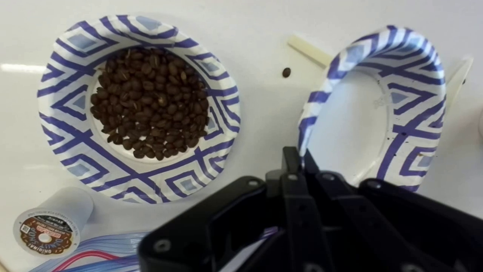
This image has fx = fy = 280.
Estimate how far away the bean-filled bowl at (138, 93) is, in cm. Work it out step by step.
Actual span: about 14.5 cm
Edges: (107, 195), (168, 24)
Span in pixels = sqrt((168 - 107)^2 + (195 - 24)^2) = 182 px
Depth = focal length * actual span / span in pixels = 280 * 14.5 / 182 = 22.3 cm
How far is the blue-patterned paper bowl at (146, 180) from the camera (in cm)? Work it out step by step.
Actual span: about 14.4 cm
Edges: (107, 195), (168, 25)
Span in pixels = sqrt((168 - 107)^2 + (195 - 25)^2) = 181 px
Depth = focal length * actual span / span in pixels = 280 * 14.4 / 181 = 22.3 cm
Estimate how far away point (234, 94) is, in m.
0.215
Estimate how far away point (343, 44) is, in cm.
24.5
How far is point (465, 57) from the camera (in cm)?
26.0
